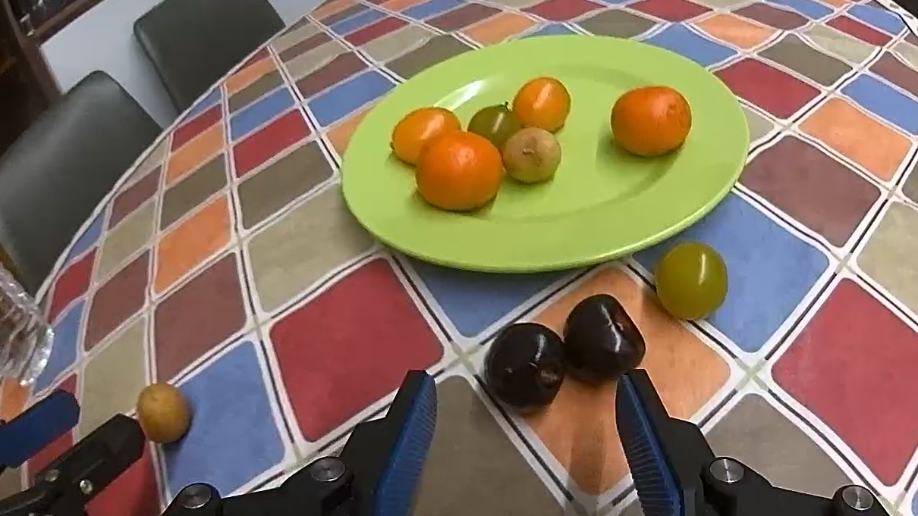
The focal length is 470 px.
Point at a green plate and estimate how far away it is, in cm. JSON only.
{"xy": [671, 67], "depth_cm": 26.8}
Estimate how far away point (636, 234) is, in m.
0.17
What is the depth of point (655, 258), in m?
0.19
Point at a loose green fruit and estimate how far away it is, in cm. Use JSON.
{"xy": [690, 280], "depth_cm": 15.7}
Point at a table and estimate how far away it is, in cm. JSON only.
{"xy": [899, 155], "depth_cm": 21.6}
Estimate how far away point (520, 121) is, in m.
0.24
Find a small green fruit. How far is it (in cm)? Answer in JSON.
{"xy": [493, 123], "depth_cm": 23.2}
